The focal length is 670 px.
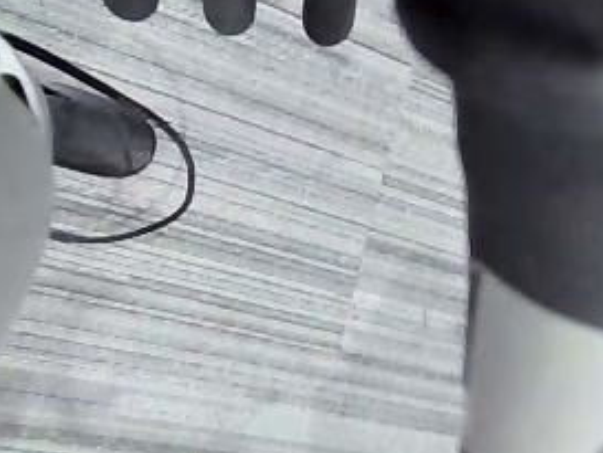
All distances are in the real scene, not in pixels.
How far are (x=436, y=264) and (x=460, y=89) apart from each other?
2.219 feet

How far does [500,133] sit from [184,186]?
0.563 meters

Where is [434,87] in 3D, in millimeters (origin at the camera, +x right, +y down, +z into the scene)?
(140, -147, 698)

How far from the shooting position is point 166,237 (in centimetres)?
60.8

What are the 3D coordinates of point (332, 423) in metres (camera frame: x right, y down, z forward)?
(0.030, 0.191, 0.698)

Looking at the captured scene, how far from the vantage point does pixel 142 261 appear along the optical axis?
0.602 m

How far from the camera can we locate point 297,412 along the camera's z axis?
682 mm

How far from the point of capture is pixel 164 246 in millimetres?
608

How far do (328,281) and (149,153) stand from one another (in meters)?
0.220

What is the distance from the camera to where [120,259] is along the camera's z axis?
59.4 cm

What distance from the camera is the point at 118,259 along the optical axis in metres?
0.594

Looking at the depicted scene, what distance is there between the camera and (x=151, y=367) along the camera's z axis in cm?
61.7

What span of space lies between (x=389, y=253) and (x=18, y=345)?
1.171ft

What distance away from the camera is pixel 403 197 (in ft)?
2.296

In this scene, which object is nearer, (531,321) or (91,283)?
(531,321)

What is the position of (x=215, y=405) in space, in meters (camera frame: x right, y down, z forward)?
(-0.080, 0.162, 0.646)

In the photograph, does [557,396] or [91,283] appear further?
[91,283]

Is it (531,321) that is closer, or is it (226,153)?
(531,321)

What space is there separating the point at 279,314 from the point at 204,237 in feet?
0.354

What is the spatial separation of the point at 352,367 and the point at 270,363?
89 millimetres

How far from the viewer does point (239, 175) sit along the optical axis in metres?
0.628
